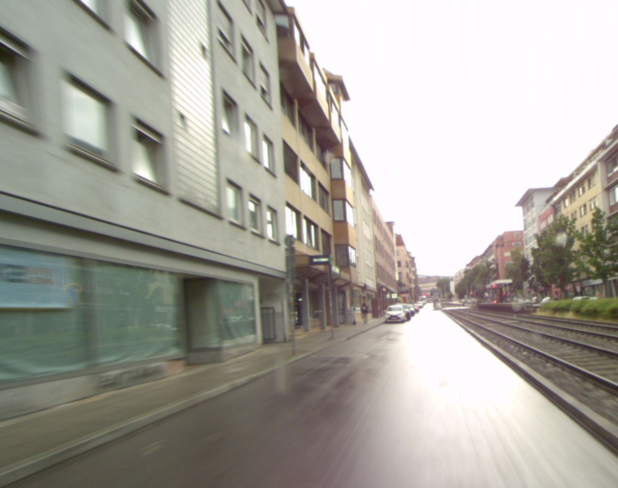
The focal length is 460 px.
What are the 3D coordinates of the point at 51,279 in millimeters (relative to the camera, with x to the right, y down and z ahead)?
(-4007, 678, 8901)

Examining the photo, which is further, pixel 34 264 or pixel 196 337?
pixel 196 337

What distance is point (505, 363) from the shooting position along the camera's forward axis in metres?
10.00

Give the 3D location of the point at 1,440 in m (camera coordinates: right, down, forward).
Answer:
(-3.75, 2.58, 6.77)

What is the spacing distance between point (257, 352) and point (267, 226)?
4.86m

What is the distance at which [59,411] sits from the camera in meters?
8.41

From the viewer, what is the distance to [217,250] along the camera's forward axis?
1415 cm

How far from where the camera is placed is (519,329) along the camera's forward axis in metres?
19.6

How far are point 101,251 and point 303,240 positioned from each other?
14.9 metres

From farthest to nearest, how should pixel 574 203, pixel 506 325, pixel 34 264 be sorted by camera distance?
pixel 574 203
pixel 506 325
pixel 34 264

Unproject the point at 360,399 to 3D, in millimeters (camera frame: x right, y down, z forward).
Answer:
(936, 2750, 7863)

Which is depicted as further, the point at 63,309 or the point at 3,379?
the point at 63,309

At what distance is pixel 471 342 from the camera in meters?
15.4

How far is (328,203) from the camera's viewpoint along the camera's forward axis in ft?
104

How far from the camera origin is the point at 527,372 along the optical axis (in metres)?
8.03

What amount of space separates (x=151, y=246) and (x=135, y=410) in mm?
4037

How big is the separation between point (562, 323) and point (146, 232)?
65.4 ft

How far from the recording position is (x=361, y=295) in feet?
132

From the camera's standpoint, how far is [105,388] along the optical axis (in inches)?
373

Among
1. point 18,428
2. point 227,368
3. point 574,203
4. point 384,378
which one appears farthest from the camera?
point 574,203

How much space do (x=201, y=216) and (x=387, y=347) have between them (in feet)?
25.0

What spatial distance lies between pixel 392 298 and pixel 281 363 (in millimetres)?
57922

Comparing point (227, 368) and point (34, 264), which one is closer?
point (34, 264)
